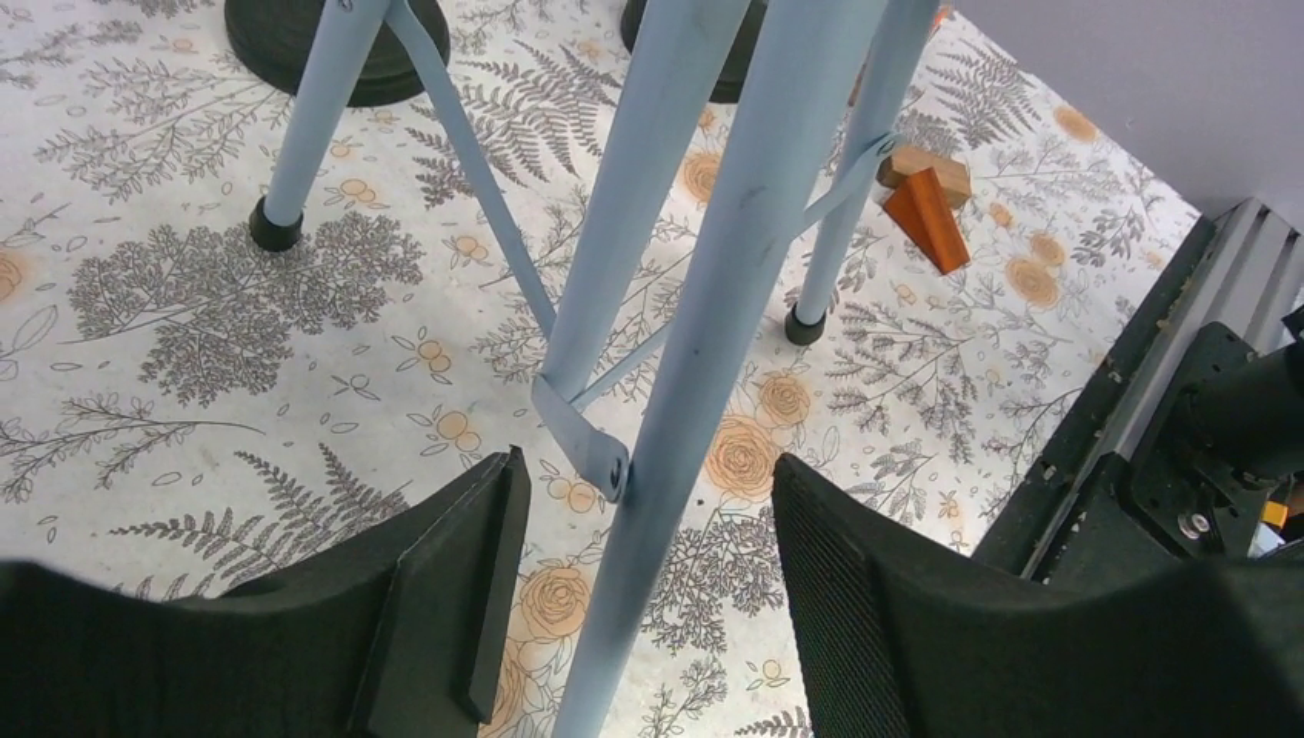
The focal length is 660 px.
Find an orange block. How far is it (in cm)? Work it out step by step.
Position in the image: (917, 206)
Edges: (904, 180), (950, 270)
Size in the image = √((950 − 904)² + (270 − 180)²) = 101 px
Actual size ≈ 6.3 cm
Distance from the camera = focal length × actual size / size in the image = 660 × 6.3 / 101 = 41.2 cm
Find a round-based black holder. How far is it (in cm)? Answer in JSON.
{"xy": [256, 34], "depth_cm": 32.5}
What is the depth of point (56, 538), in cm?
21.5
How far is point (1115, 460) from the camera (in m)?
0.37
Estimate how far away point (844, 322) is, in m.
0.36
